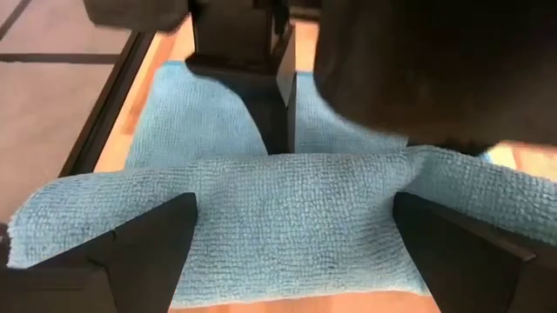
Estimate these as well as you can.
Prompt: The roll @ <296, 209>, left or right of the fingertips, and how much? Answer in a sentence.
Response: The lateral move that lines the hand up with the roll @ <296, 209> is 0.4 cm left.

Prompt: What is the depth value of the roll @ <296, 209>? Answer in a sentence.
Response: The distance between the camera and the roll @ <296, 209> comes out to 11.2 cm.

